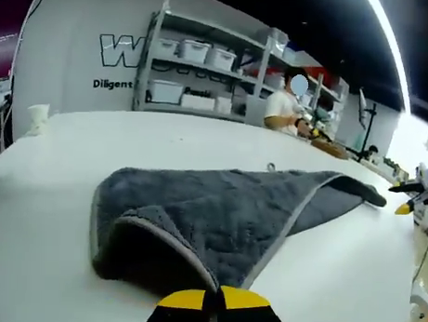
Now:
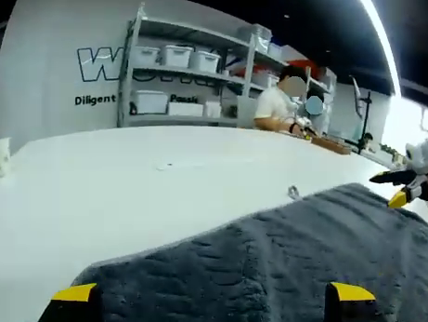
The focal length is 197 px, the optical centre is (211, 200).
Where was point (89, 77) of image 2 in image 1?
[109, 62]
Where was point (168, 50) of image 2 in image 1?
[187, 44]
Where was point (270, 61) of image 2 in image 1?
[284, 65]
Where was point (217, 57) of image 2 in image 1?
[233, 56]
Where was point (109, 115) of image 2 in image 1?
[124, 100]
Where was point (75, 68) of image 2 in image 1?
[96, 52]
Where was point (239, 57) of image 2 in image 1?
[254, 57]
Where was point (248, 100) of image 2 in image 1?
[258, 99]
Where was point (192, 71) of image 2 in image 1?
[208, 66]
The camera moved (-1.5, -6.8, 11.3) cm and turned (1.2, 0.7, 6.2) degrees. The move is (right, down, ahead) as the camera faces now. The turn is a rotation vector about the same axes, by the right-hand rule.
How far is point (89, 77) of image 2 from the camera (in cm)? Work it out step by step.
Same point in image 1: (109, 62)
Lens distortion: too large to triangulate
Depth by eye: about 167.4 cm
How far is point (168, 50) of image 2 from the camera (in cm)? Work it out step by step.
Same point in image 1: (187, 44)
Lens distortion: too large to triangulate
Depth by eye: about 155.1 cm
